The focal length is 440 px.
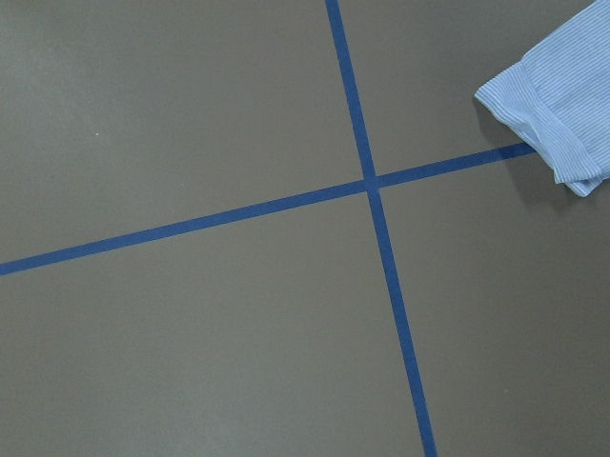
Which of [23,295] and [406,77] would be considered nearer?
[406,77]

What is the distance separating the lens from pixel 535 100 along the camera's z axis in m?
0.35

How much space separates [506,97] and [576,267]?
0.14 m

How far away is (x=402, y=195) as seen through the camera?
361 millimetres

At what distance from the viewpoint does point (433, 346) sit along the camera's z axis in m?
0.36

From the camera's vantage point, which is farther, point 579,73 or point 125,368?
point 125,368

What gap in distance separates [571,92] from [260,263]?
0.28 metres

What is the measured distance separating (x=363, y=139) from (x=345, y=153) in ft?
0.06

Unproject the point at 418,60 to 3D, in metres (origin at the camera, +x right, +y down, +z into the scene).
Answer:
(0.091, -0.137, 0.356)

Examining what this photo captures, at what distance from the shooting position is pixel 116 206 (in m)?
0.38

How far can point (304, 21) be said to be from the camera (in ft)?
1.19

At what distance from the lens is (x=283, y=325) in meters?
0.37

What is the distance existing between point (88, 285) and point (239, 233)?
5.59 inches

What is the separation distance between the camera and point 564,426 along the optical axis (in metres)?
0.36

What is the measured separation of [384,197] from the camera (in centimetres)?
36.2

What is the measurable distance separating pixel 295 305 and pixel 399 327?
0.287 feet

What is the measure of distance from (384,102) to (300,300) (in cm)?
17.7

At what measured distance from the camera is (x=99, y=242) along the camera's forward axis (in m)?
0.38

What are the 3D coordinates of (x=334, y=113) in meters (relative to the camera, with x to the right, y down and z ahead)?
(0.023, -0.096, 0.363)

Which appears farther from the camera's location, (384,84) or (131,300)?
(131,300)

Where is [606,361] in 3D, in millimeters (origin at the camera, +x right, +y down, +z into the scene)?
(240, 104, 351)
